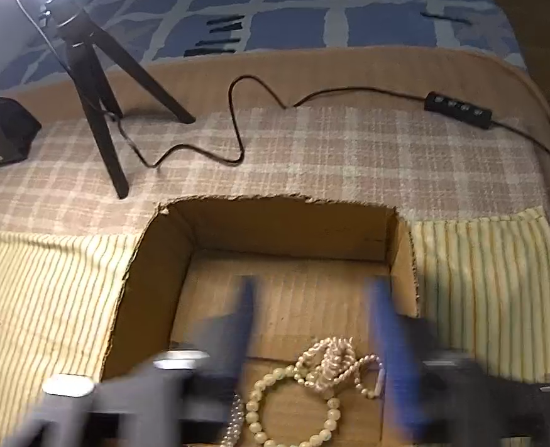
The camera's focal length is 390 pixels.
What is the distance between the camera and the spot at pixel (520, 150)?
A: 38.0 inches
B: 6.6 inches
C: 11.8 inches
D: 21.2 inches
C
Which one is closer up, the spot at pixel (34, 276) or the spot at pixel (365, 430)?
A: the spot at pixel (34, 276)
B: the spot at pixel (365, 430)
B
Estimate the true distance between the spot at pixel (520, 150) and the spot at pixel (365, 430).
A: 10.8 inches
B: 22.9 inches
A
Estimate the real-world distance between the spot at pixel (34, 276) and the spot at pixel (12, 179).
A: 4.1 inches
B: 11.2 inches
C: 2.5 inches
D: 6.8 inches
D
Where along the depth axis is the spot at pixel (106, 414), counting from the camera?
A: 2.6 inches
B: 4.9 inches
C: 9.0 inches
A
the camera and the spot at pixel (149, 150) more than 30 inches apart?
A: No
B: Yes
A
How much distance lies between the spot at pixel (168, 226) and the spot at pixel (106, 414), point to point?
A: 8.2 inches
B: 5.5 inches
A
